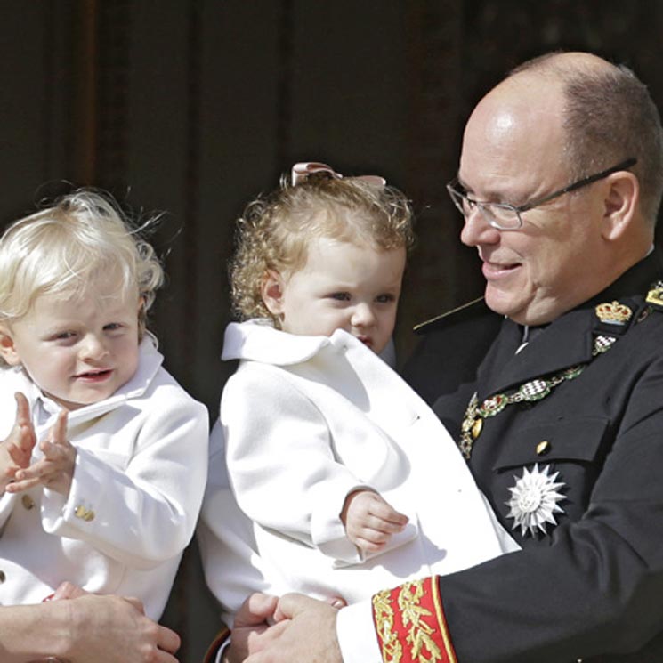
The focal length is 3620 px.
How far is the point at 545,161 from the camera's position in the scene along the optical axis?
23.5 ft

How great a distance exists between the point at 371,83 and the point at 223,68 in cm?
44

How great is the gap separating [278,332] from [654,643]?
1258 mm

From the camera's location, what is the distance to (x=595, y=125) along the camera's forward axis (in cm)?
721

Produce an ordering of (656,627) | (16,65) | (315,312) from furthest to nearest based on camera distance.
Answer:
(16,65) > (315,312) > (656,627)

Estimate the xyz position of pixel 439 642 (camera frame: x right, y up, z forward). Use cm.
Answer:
(19, -54, 634)

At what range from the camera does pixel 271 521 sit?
271 inches

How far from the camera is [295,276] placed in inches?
300

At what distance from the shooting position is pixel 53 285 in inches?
272

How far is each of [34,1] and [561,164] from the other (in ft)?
12.2

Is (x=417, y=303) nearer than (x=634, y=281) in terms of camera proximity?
No

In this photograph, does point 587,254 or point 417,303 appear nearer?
point 587,254

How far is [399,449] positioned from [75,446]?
0.78 meters

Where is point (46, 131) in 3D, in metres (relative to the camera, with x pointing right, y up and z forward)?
(-0.84, 0.59, 10.68)

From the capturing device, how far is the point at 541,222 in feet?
23.6

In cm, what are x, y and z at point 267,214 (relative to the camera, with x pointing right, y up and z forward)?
(-14, 26, 797)

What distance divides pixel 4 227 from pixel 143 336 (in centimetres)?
340

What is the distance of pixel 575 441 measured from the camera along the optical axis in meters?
6.66

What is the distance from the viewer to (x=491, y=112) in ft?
24.1

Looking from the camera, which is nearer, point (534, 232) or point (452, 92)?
point (534, 232)

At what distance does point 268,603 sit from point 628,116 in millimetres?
1282

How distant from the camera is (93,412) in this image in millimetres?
6902

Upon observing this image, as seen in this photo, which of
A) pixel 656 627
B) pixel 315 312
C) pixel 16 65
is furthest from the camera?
pixel 16 65
